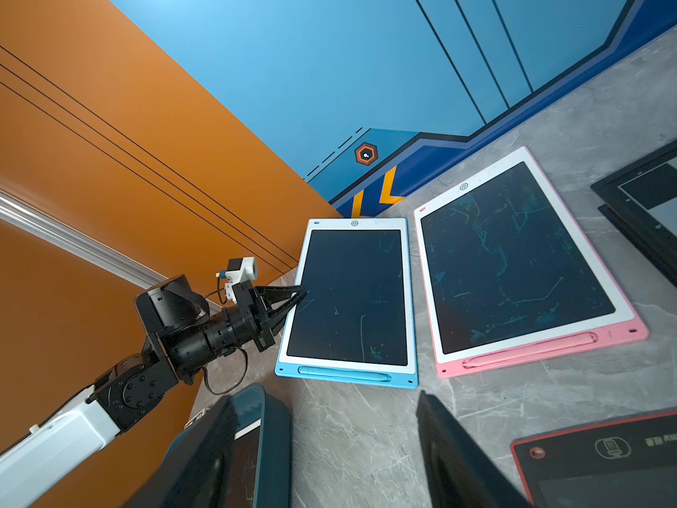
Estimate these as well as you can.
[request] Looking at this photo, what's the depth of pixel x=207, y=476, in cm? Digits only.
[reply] 7.6
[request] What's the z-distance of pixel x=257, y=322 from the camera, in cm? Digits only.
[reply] 40.8
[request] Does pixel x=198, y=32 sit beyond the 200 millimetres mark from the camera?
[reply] Yes.
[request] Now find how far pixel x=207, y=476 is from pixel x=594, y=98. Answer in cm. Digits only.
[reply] 55.9
